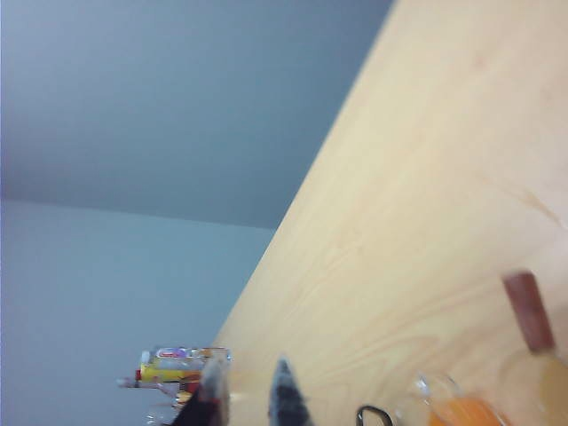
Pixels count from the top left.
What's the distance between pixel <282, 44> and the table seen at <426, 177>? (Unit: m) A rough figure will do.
Roughly 1.3 metres in a straight line.
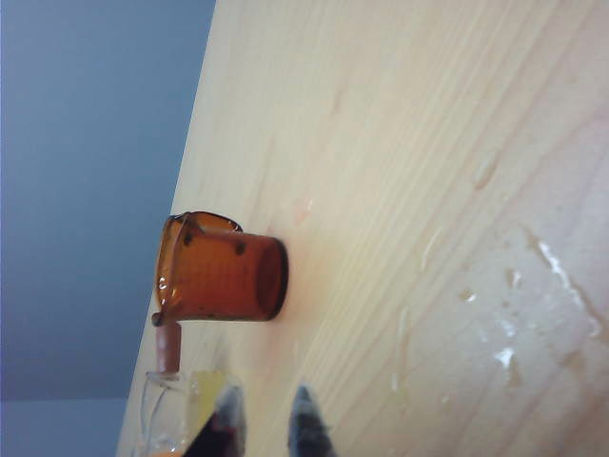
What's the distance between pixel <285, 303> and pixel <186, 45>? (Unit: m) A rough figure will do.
Roughly 0.5 metres in a straight line.
